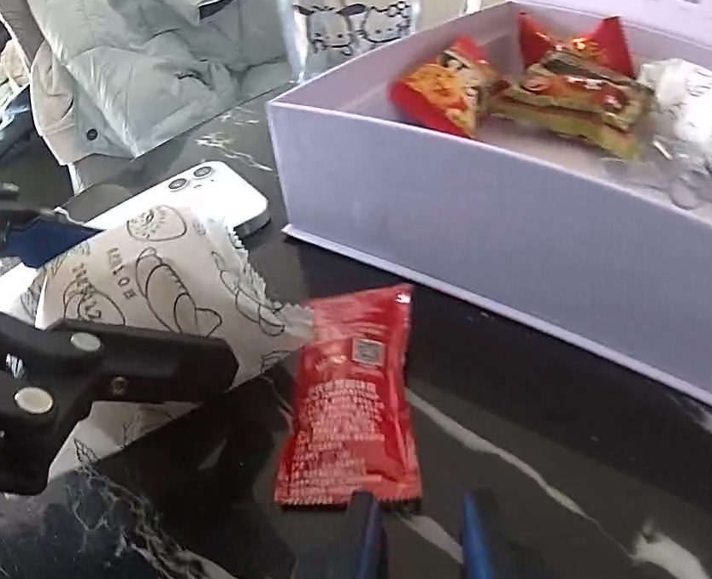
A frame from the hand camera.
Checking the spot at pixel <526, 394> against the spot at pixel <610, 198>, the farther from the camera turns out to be the spot at pixel <526, 394>.
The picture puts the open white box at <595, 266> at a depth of 13.8 cm.
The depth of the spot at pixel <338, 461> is 13.5 cm.
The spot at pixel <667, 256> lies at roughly 12.0 cm from the camera.
